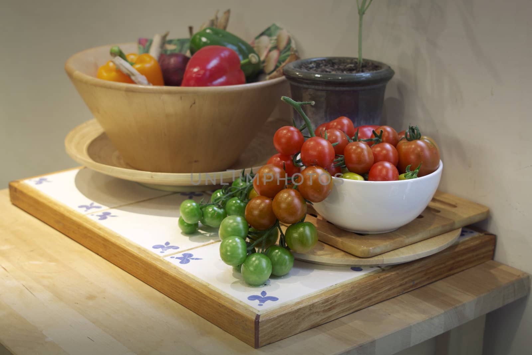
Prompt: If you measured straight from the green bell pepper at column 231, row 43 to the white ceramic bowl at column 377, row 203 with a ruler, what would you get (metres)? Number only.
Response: 0.420

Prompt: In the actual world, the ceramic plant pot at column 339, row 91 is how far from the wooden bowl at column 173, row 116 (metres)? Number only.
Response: 0.216

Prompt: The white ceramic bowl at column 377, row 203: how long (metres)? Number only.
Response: 0.133

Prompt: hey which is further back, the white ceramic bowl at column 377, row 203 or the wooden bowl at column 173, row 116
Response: wooden bowl

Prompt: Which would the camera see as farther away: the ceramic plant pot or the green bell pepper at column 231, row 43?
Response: green bell pepper

